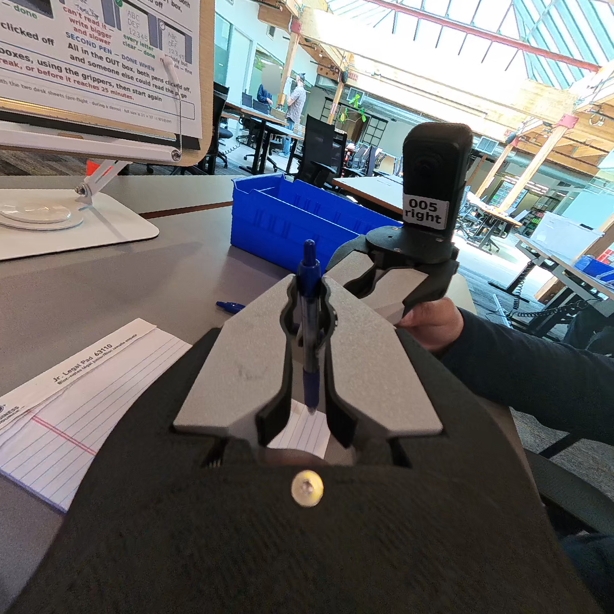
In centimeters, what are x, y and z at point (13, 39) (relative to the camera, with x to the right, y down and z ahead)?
(-21.6, -19.8, 19.5)

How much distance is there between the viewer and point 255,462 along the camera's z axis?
2.28 inches

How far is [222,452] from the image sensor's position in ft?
0.21

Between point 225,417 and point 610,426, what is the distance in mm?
424

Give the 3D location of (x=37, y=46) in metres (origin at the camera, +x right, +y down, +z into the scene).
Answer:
(-0.209, -0.203, 0.206)

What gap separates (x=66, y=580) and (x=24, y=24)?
0.34 meters

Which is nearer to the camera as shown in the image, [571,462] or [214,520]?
[214,520]

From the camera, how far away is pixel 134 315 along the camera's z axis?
0.26 metres

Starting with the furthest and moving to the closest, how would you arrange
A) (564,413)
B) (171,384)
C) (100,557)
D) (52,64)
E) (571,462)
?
(571,462)
(564,413)
(52,64)
(171,384)
(100,557)

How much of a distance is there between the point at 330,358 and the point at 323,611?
0.173ft

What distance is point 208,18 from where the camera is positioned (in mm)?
305

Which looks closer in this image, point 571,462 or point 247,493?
point 247,493

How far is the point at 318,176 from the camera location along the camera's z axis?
2328 millimetres

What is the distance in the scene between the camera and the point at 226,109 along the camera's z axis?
3218 millimetres

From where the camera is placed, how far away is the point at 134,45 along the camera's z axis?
25.7 cm

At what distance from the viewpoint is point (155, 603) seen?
39 mm

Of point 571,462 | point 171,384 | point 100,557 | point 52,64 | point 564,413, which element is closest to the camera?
point 100,557

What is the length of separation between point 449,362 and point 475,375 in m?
0.03

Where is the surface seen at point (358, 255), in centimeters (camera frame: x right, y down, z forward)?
(4.3, -4.3, 21.9)

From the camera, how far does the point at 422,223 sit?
0.770 ft

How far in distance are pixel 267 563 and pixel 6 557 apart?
0.17 metres

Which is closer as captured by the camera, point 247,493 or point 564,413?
point 247,493

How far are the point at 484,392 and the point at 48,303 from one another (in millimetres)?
466
